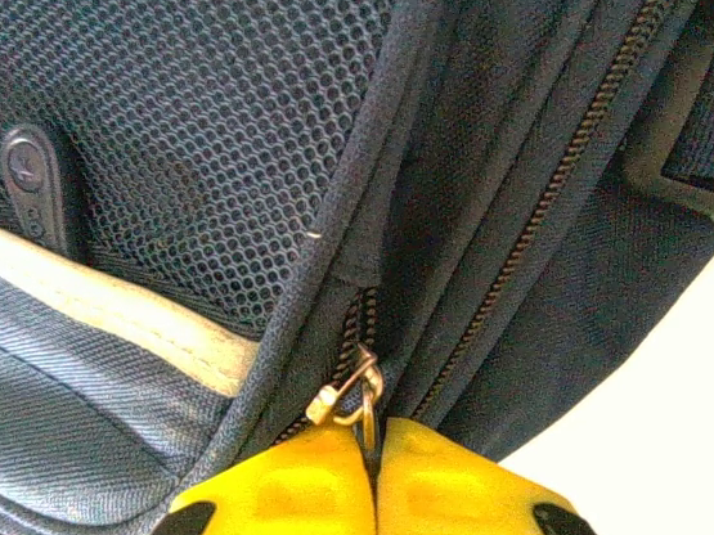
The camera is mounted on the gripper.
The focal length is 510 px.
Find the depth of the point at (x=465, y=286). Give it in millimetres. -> 94
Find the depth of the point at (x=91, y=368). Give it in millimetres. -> 92
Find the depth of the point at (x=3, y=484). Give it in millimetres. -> 105
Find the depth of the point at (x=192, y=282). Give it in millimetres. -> 81
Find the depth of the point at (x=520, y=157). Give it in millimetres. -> 86
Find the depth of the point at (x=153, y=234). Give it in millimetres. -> 82
